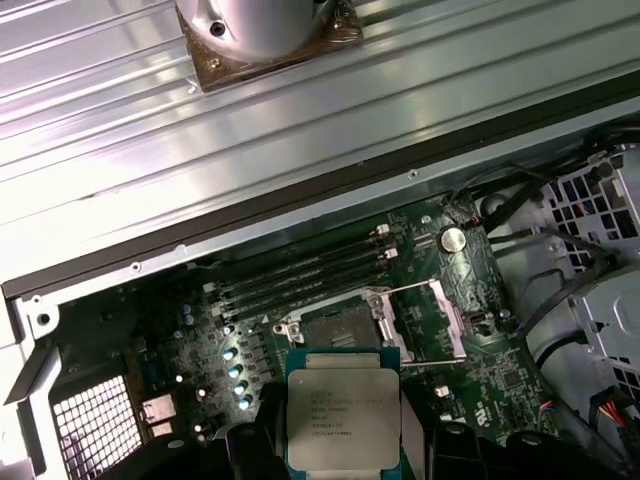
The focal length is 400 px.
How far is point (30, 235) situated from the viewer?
0.369 metres

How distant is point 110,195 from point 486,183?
1.133 ft

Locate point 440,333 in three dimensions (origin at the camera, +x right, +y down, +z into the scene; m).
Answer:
(0.100, 0.073, 0.326)

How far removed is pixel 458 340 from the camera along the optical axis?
274 millimetres

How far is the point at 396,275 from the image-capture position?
0.331 m

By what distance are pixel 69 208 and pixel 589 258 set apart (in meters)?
0.453

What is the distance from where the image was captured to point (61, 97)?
14.87 inches

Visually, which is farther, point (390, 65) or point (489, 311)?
point (390, 65)

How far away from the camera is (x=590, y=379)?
334mm

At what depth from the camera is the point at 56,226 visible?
0.369m

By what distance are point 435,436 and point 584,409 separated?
12.22 inches

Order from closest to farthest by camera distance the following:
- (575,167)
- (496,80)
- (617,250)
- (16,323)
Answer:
1. (16,323)
2. (617,250)
3. (575,167)
4. (496,80)

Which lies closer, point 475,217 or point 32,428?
point 32,428

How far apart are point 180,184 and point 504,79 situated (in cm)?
31.6

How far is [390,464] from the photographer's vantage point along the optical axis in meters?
0.144

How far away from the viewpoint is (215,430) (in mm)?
319

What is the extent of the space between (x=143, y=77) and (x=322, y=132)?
0.596ft

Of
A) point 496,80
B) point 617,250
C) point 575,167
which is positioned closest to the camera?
point 617,250

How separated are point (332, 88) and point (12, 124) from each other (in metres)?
0.309

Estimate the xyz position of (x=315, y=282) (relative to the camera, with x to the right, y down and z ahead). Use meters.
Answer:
(-0.004, 0.031, 0.330)

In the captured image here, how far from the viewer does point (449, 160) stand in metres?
0.188

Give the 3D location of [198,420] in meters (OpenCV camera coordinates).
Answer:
(-0.099, 0.143, 0.321)

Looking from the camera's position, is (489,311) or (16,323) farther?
(489,311)
